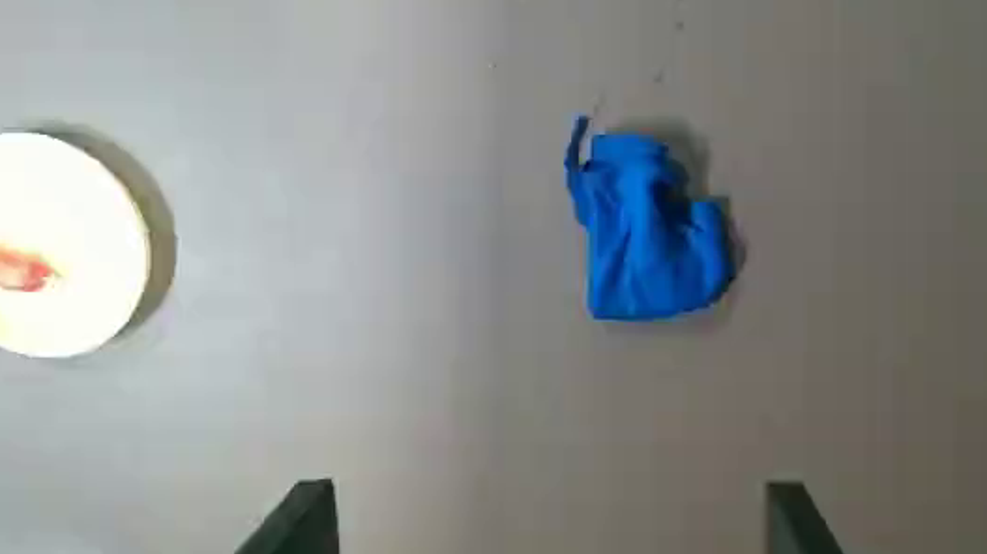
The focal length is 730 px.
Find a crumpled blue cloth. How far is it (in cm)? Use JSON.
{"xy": [647, 229], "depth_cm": 53.5}
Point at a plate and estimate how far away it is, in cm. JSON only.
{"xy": [72, 253], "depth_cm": 59.3}
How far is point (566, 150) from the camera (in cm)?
56.6
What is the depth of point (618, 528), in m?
0.618
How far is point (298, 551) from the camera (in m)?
0.121
